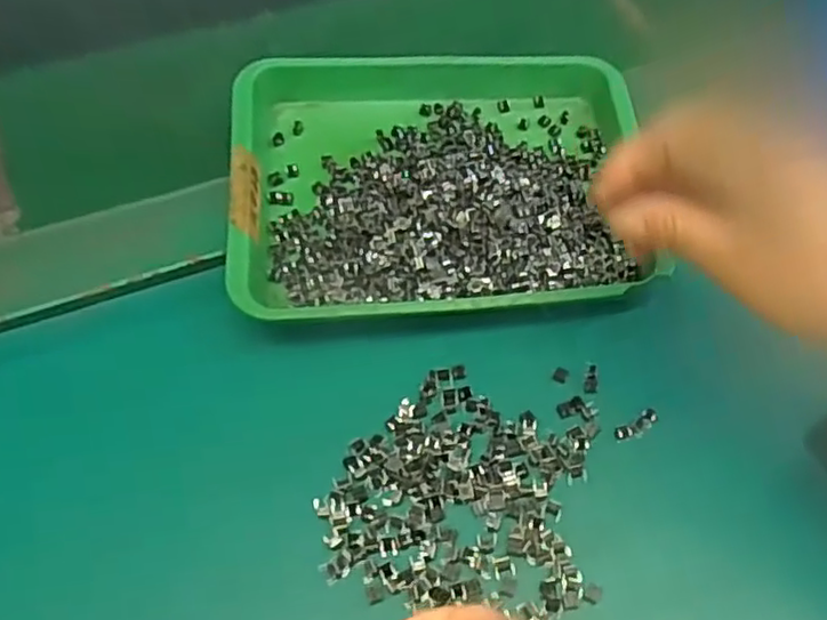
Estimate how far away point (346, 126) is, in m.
0.374
